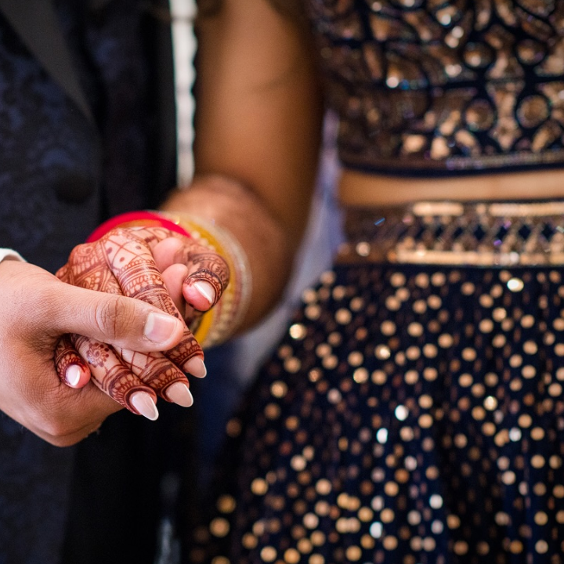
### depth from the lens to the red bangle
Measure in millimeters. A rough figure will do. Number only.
497

